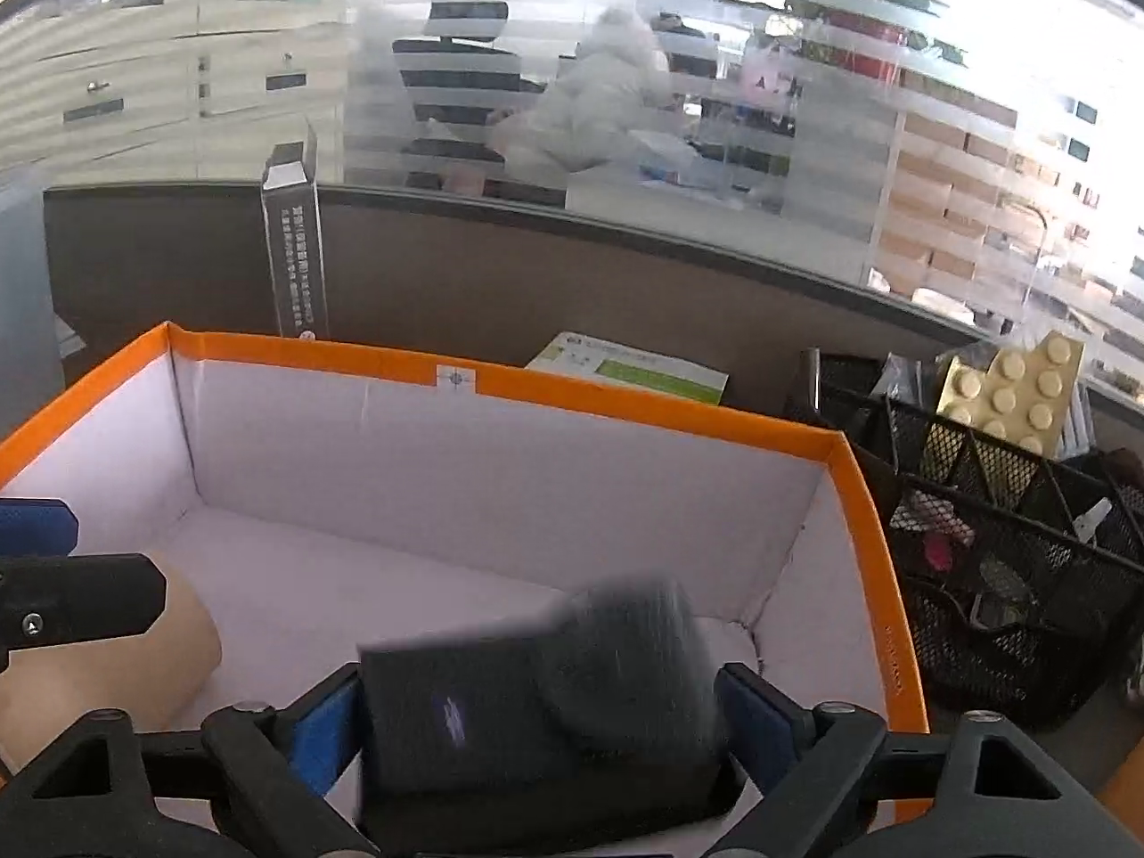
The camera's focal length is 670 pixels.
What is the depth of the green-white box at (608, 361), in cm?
33.0
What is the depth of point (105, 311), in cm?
47.4
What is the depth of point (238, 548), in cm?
28.8
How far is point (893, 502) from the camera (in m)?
0.223
